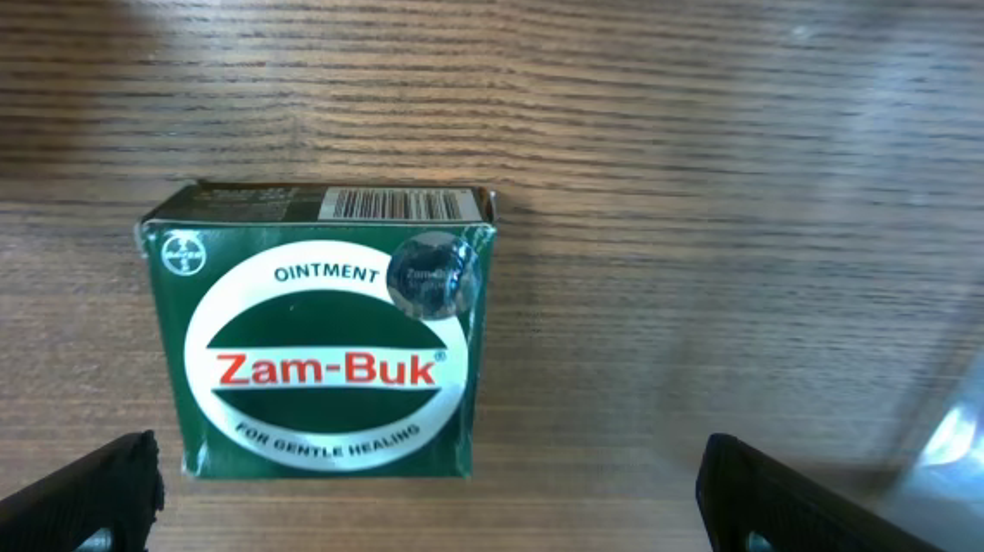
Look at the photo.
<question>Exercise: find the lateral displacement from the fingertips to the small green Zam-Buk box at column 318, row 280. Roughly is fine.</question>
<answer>21 mm to the left</answer>
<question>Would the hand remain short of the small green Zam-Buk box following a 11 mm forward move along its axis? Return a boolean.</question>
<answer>True</answer>
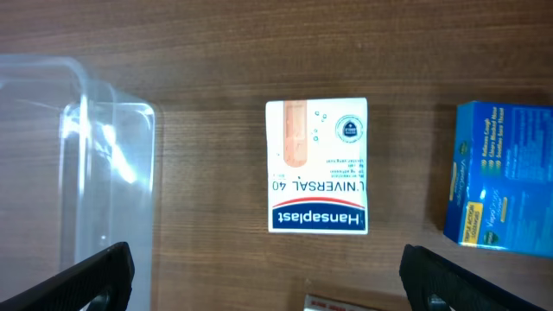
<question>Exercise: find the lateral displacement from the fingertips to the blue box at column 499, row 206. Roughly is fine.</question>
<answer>176 mm to the right</answer>
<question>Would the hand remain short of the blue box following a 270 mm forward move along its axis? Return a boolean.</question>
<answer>False</answer>
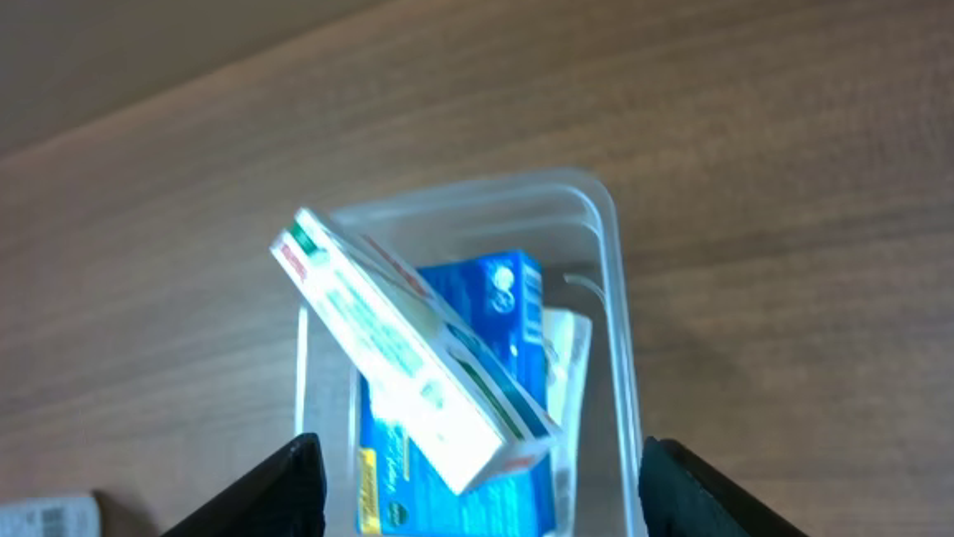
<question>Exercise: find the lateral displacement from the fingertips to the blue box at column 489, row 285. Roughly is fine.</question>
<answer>4 mm to the left</answer>
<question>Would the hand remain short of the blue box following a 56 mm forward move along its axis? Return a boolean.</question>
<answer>True</answer>
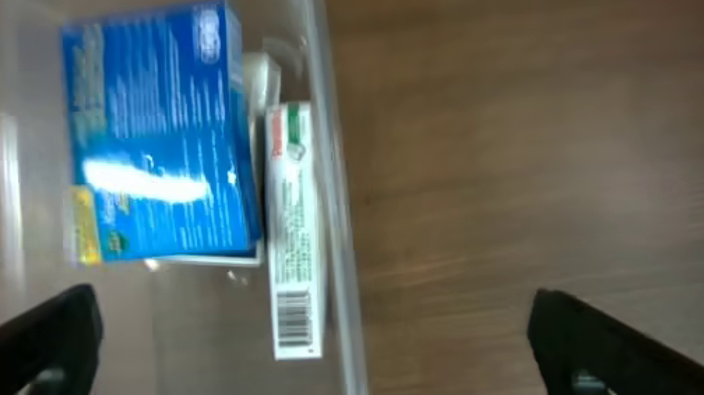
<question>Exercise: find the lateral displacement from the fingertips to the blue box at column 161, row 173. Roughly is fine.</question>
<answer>74 mm to the left</answer>
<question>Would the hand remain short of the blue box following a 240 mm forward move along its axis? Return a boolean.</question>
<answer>False</answer>
